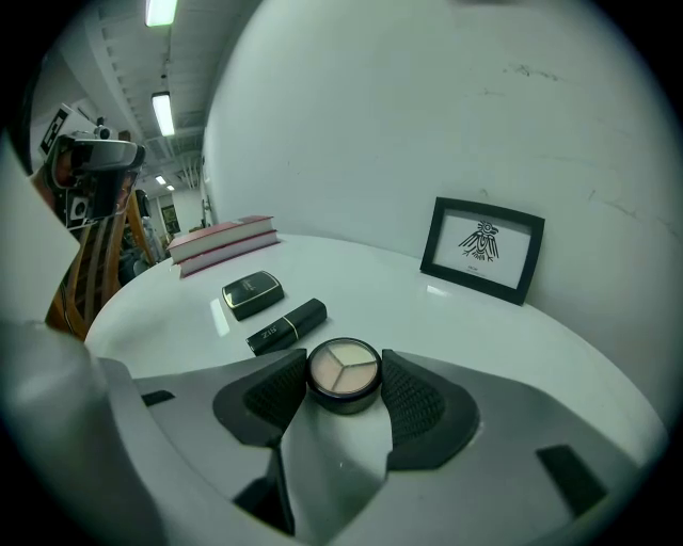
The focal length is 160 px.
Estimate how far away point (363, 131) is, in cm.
24.9
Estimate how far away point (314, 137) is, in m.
0.333
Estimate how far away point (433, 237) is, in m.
0.215
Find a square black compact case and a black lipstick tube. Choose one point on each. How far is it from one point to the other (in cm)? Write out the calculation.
Square black compact case: pixel (252, 294), depth: about 17.2 cm
Black lipstick tube: pixel (286, 326), depth: about 12.8 cm
Gap in the image plane: about 5.9 cm
Depth gap = 17.2 - 12.8 = 4.4 cm
Distance = sqrt(gap in the image plane^2 + depth gap^2) = sqrt(5.9^2 + 4.4^2) = 7.4 cm
